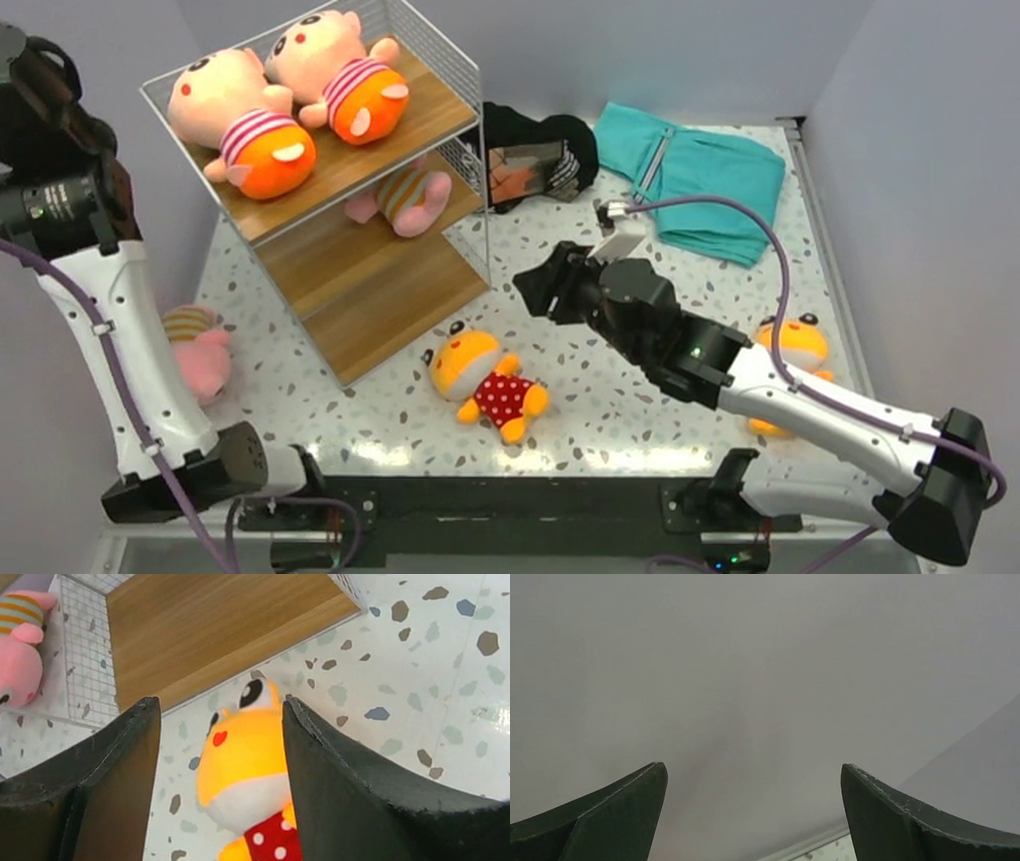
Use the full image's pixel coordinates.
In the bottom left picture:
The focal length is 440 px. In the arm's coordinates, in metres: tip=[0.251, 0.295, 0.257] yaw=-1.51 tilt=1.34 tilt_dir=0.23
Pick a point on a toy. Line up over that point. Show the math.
Toy: at (248, 764)
Going straight down, the gripper lands at: (402, 780)
Error right in the image ≈ -0.082 m
Error up in the image ≈ 0.008 m
Image right, in the arm's axes = (cos(yaw), sin(yaw)) = (cos(-1.51), sin(-1.51)) = (0.061, -0.998)
Image up, in the arm's axes = (-sin(yaw), cos(yaw)) = (0.998, 0.061)
Move = error right × image right + error up × image up = -0.082 × (0.061, -0.998) + 0.008 × (0.998, 0.061) = (0.003, 0.082) m
New position = tip + move = (0.251, 0.295) + (0.003, 0.082) = (0.254, 0.377) m
Length of the move = √(0.003² + 0.082²) = 0.082 m
Lined up already (within 0.02 m)? 0.082 ≥ 0.02, so no
